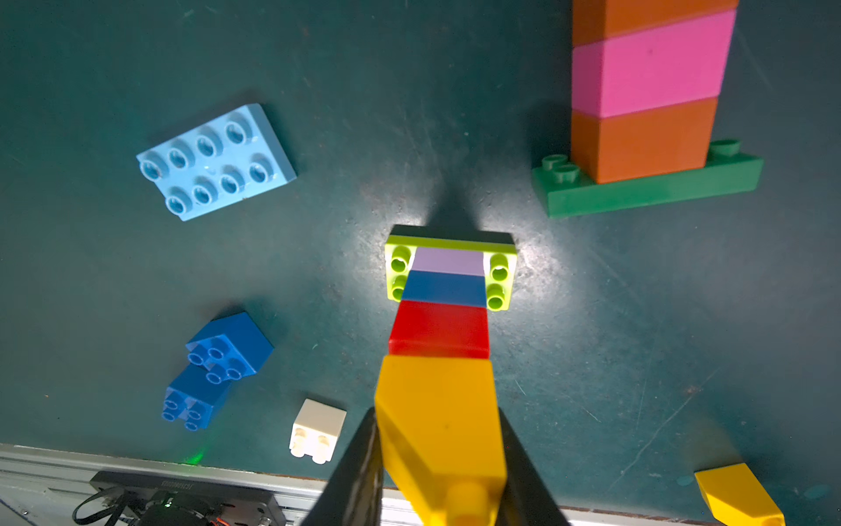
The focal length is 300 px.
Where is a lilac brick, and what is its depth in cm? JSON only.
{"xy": [448, 261], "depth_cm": 12.5}
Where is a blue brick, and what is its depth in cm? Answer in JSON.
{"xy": [446, 290], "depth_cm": 10.9}
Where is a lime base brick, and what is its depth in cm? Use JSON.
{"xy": [500, 269], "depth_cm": 13.8}
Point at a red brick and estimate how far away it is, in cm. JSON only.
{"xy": [440, 328], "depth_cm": 9.4}
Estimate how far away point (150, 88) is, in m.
0.132
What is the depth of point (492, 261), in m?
0.134
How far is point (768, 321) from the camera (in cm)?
15.0
